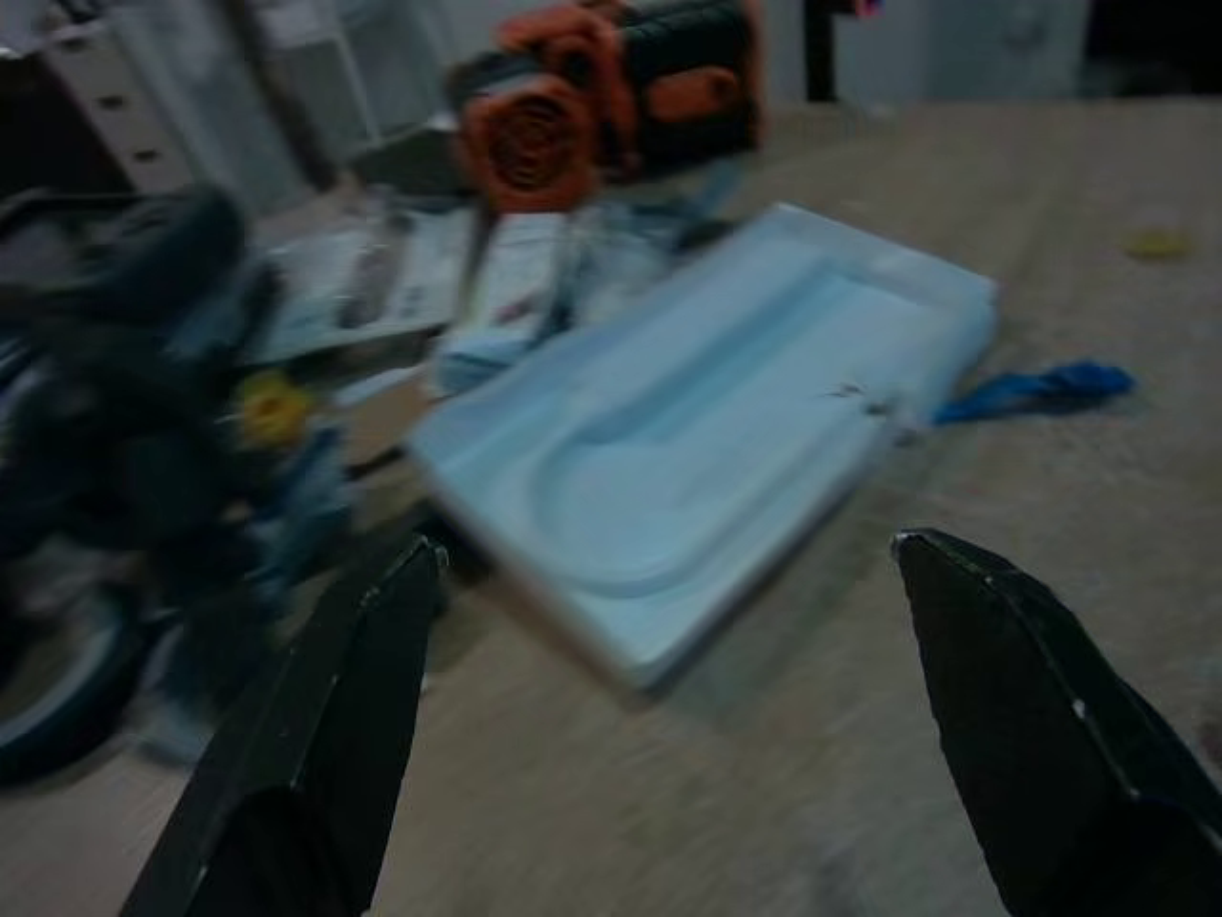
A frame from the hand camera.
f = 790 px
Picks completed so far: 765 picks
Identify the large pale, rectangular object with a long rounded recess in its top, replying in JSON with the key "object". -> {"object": "tray"}
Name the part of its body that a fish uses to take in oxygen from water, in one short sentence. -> A fish uses its gills to take in oxygen from water.
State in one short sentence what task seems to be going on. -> The gripper seems to be moving over a cluttered work surface, perhaps to pick something up, but the exact task isn't clear.
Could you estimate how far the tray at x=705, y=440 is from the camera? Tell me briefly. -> It's about 10.1 inches away.
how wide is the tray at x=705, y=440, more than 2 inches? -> Yep.
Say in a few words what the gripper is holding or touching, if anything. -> Nothing, the jaws are open and empty.
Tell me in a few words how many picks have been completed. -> 765 picks
